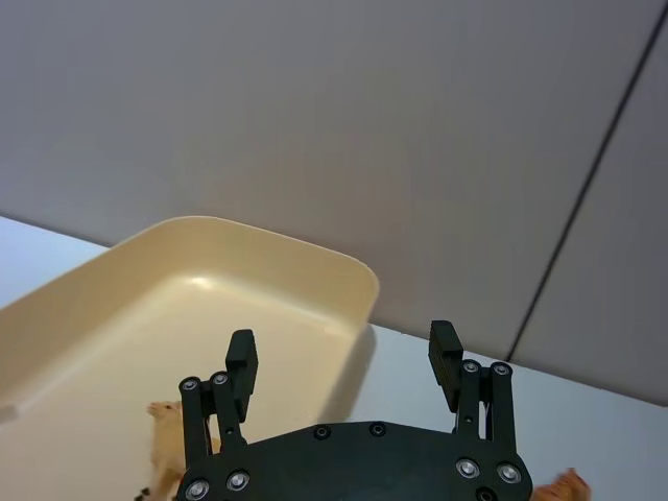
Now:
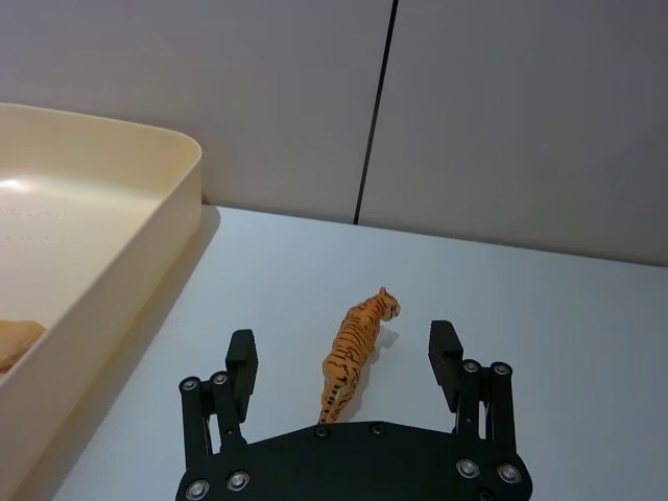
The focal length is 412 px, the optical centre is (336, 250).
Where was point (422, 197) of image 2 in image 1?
[589, 347]
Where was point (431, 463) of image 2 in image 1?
on the gripper
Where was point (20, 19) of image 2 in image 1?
[243, 154]
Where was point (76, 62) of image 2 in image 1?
[277, 188]
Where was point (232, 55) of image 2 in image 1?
[419, 197]
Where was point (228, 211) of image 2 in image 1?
[384, 330]
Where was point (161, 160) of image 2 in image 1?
[332, 279]
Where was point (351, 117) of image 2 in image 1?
[526, 262]
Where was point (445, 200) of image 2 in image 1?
[615, 354]
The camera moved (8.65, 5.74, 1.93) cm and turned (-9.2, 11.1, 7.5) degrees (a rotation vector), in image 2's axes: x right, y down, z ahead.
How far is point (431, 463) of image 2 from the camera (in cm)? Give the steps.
Match in image 1: it moves with the camera, so can't triangulate
Estimated depth ≈ 10.4 cm
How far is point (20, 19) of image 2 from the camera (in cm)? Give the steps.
Match in image 1: (243, 154)
Lens distortion: small
With the camera's turn undone = (243, 154) rotated by (9.2, -11.1, -7.5) degrees = (128, 92)
Parallax in x = 128 − 20 = 108 px
Pixels from centre = 128 − 336 = -208 px
Depth = (focal length × move right − pixels from centre × move ahead) ÷ parallax = (412 × 8.65 − (-208) × 1.93) ÷ 108 = (3563.8 − (-401.44)) ÷ 108 = 3965.24 ÷ 108 = 36.7 cm
